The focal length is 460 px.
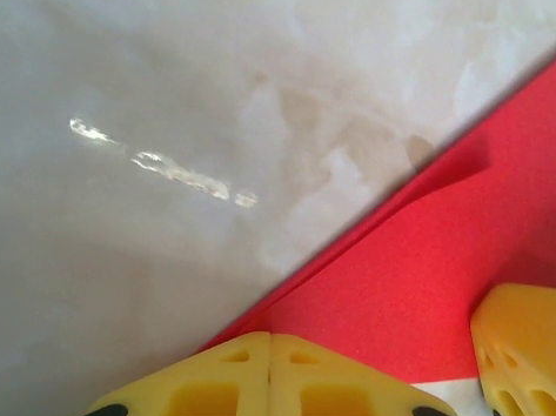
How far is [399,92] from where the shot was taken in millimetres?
104

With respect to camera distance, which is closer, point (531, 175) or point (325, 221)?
point (325, 221)

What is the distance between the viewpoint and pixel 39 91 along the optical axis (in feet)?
0.215

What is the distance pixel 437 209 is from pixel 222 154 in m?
0.060

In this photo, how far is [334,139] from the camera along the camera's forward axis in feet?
0.320

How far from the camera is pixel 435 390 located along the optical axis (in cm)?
13.7

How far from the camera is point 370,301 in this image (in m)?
0.110

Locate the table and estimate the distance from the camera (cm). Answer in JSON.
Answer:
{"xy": [75, 44], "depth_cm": 6.6}

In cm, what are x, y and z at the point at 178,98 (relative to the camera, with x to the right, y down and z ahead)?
(-1.7, -1.9, 7.7)

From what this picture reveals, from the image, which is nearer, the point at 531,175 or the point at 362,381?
the point at 362,381

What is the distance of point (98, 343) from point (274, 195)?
4.2 cm

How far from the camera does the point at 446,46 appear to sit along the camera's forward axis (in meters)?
0.109

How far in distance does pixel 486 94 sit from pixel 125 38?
0.308 feet

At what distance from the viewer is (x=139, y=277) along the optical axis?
0.081 m

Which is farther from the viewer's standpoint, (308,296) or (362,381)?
(308,296)

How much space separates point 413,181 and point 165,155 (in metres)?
0.060

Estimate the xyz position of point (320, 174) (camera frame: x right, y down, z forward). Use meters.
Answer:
(0.009, -0.007, 0.098)

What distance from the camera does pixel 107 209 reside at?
0.075 meters
